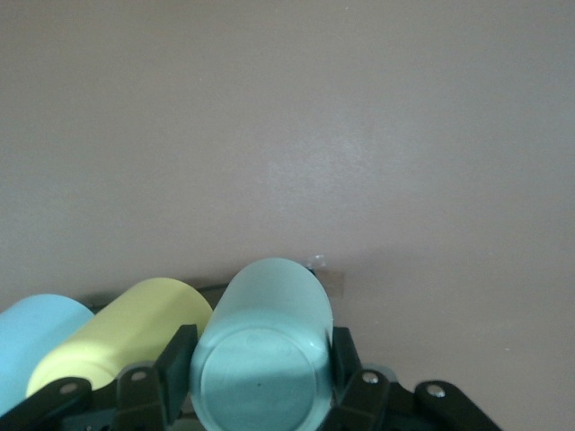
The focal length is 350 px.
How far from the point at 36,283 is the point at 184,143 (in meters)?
0.185

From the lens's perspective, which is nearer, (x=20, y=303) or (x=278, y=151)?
(x=20, y=303)

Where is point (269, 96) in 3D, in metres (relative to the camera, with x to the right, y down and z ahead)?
(-0.019, -0.108, 0.312)

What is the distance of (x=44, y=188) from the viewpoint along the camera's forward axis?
312mm

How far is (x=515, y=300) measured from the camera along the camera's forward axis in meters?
0.312

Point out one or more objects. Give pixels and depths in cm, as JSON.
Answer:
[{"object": "pale mint green cup", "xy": [260, 358], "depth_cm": 12.8}]

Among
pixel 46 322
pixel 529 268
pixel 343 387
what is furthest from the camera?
pixel 529 268

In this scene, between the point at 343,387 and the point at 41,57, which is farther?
the point at 41,57

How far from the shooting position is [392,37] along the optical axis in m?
0.312

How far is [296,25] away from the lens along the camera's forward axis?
1.024 ft

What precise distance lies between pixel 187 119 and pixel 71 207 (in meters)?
0.132

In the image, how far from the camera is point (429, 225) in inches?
12.28

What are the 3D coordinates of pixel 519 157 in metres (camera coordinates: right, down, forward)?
(0.208, -0.054, 0.312)

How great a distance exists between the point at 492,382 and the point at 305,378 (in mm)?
271

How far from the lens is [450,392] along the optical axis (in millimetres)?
103

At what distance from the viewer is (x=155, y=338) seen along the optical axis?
18.0 cm

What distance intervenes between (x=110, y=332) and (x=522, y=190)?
34.0 cm

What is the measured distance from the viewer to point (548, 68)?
312 millimetres
